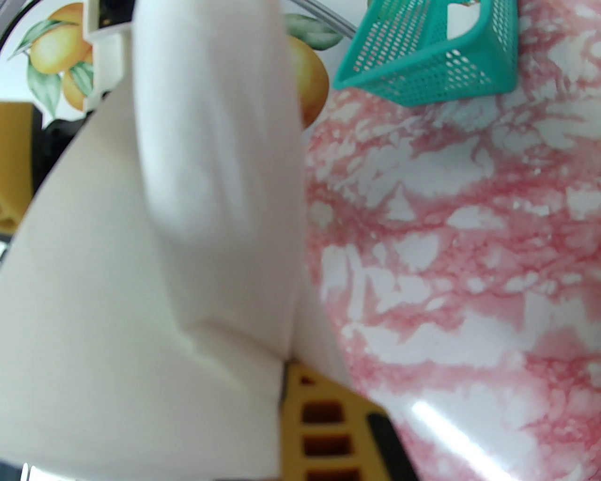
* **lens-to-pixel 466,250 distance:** 24.0 centimetres
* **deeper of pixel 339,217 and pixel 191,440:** pixel 339,217
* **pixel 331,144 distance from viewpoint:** 57.4 centimetres
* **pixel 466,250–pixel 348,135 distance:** 34.8 centimetres
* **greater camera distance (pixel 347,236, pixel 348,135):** pixel 348,135
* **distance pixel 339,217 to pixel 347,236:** 4.5 centimetres
